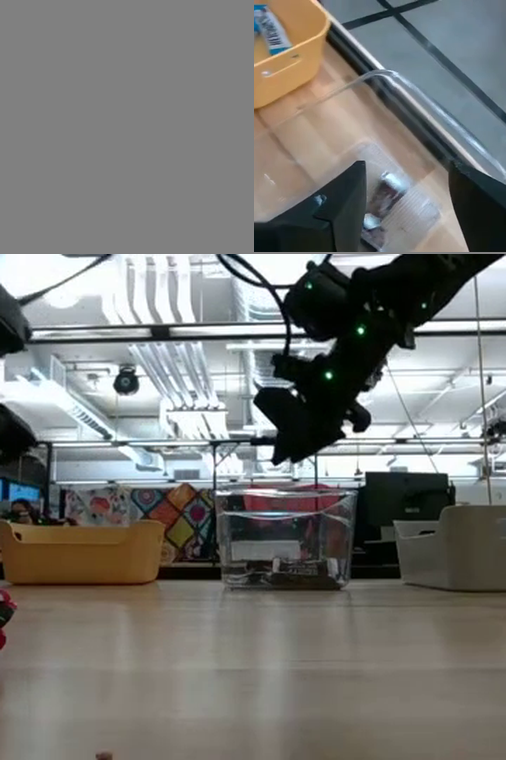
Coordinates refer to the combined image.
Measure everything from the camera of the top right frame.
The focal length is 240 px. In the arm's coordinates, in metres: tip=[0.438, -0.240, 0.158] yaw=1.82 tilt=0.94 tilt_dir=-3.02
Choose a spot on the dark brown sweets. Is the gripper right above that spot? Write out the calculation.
Dark brown sweets: at (381, 204)
Going straight down, the gripper lands at: (376, 232)
Error right in the picture ≈ 0.005 m
Error up in the picture ≈ 0.030 m
Picture right, in the arm's axes = (cos(yaw), sin(yaw)) = (cos(1.82), sin(1.82)) = (-0.247, 0.969)
Picture up, in the arm's axes = (-sin(yaw), cos(yaw)) = (-0.969, -0.247)
Move = error right × picture right + error up × picture up = 0.005 × (-0.247, 0.969) + 0.030 × (-0.969, -0.247) = (-0.030, -0.003) m
Goal = tip + move = (0.438, -0.240) + (-0.030, -0.003) = (0.408, -0.243) m
Distance to move = √((-0.030)² + (-0.003)²) = 0.030 m
Lined up (within 0.02 m)? 0.030 ≥ 0.02, so no
